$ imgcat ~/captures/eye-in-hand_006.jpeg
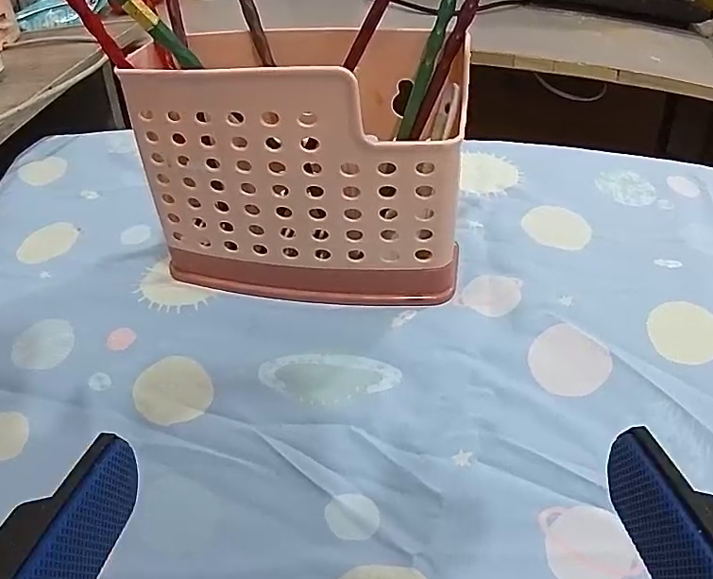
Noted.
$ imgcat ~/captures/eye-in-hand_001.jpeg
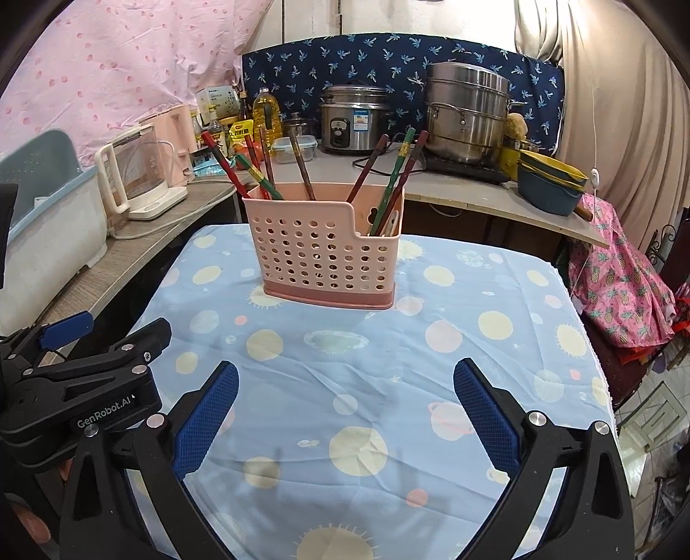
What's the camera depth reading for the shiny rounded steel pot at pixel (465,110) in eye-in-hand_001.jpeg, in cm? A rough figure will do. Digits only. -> 57
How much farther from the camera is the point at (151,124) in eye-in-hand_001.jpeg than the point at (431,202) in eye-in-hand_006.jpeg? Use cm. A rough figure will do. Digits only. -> 9
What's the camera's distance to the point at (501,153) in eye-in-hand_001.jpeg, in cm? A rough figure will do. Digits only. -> 75
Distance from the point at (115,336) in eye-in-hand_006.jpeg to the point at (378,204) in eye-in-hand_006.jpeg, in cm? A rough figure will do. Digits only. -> 18
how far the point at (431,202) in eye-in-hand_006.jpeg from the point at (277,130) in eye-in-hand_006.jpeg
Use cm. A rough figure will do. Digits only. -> 9
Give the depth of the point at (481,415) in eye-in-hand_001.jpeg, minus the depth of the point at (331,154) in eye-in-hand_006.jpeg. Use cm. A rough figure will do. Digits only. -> -21
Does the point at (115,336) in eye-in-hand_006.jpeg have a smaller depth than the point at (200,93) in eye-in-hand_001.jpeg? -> Yes.
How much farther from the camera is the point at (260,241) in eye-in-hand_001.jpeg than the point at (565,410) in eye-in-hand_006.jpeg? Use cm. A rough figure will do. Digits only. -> 4
